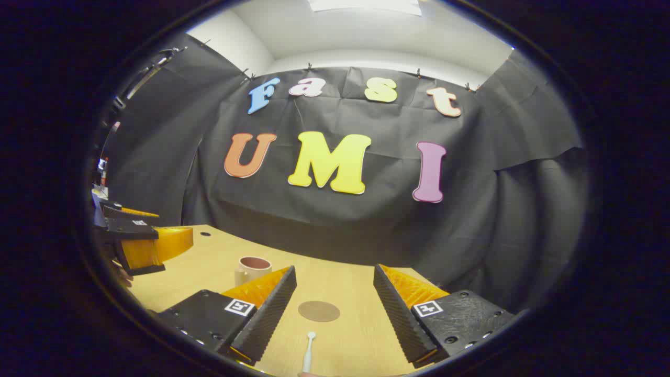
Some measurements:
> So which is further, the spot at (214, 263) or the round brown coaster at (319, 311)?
The spot at (214, 263), I'd say.
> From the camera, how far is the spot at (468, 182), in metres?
Roughly 0.643 metres from the viewpoint.
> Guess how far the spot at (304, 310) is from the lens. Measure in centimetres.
About 30.6 centimetres.
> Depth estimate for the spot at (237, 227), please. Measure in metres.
0.779 metres, roughly.
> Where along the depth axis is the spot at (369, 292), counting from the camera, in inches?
The camera is 17.4 inches from the spot at (369, 292).
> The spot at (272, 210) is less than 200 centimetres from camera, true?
yes
